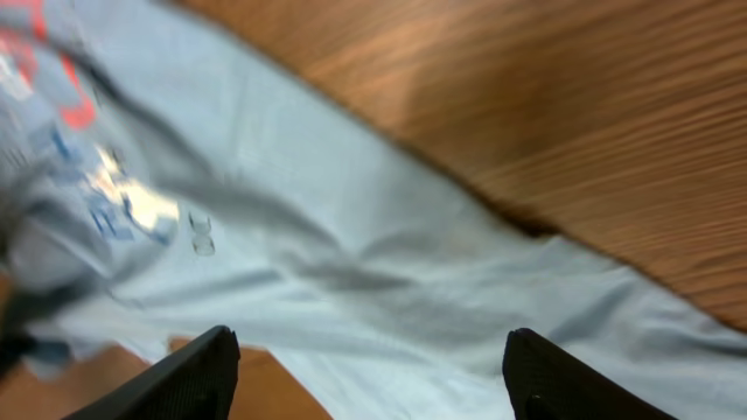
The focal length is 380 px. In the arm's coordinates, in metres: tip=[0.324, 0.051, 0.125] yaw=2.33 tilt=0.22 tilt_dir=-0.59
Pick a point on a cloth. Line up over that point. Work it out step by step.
Cloth: at (211, 203)
Spot straight below the gripper: (423, 162)
Error right in the image ≈ -0.143 m
Error up in the image ≈ -0.043 m
Image right, in the arm's axes = (cos(yaw), sin(yaw)) = (cos(2.33), sin(2.33)) = (-0.688, 0.725)
Image up, in the arm's axes = (-sin(yaw), cos(yaw)) = (-0.725, -0.688)
Move = error right × image right + error up × image up = -0.143 × (-0.688, 0.725) + (-0.043) × (-0.725, -0.688) = (0.130, -0.074) m
New position = tip + move = (0.324, 0.051) + (0.130, -0.074) = (0.454, -0.023) m
Length of the move = √(0.130² + (-0.074)²) = 0.150 m
Lined up before moving (within 0.02 m)? 0.150 ≥ 0.02, so no
